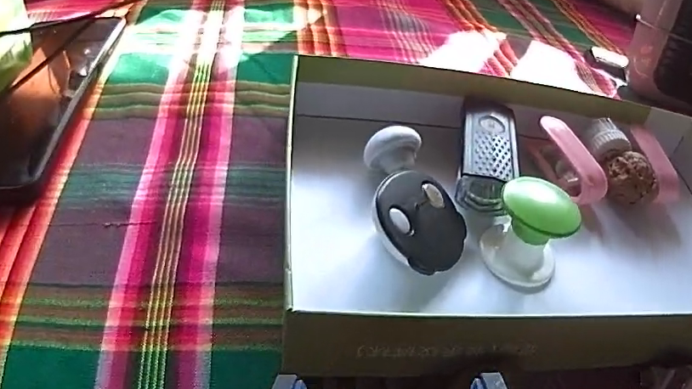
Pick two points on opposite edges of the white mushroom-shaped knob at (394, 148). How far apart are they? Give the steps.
Actual size ≈ 2.6 cm
Edge pixels: (363, 159), (421, 139)
Size in the image = √((421 - 363)² + (159 - 139)²) = 61 px
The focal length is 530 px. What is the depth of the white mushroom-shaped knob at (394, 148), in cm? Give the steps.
Distance = focal length × actual size / size in the image = 530 × 2.6 / 61 = 22.6 cm
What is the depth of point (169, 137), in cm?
22.9
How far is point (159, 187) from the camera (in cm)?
20.5
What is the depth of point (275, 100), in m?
0.257
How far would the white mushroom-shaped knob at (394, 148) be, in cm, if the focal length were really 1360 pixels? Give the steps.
Distance = focal length × actual size / size in the image = 1360 × 2.6 / 61 = 58.0 cm
